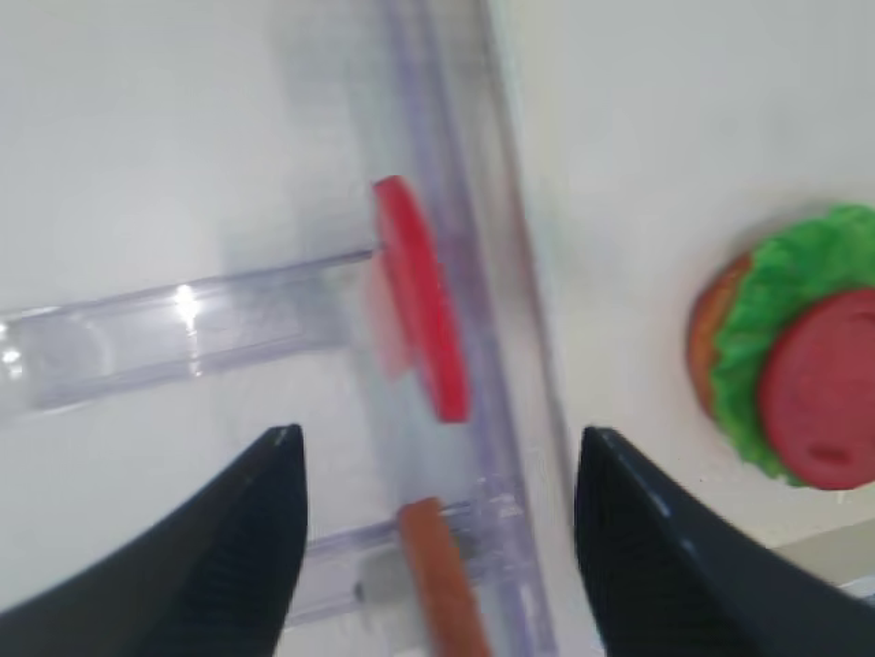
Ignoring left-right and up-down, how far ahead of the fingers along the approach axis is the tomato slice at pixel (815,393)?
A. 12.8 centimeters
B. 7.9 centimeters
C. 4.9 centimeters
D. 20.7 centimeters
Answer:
A
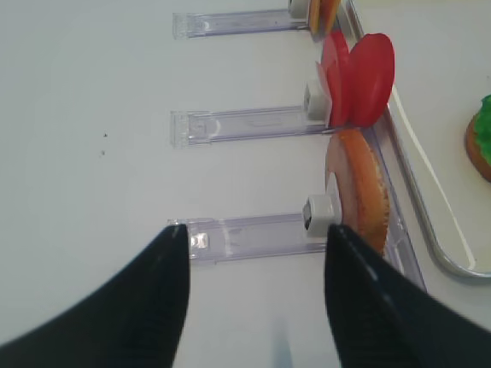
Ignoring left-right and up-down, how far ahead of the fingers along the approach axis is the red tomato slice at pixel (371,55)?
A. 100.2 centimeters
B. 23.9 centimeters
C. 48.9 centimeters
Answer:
B
